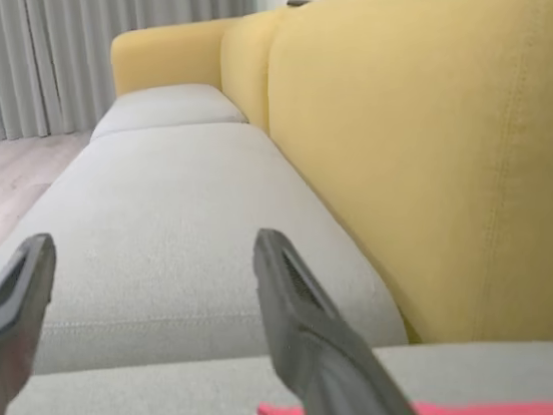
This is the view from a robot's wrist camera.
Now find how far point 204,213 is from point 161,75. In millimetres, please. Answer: roughly 2100 millimetres
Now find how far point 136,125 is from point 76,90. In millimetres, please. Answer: roughly 2068 millimetres
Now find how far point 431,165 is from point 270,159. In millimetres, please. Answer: roughly 514 millimetres
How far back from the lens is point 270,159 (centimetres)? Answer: roughly 108.4 centimetres
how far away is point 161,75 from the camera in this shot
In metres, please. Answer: roughly 2.645 metres
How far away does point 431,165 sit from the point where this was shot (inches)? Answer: roughly 23.9 inches
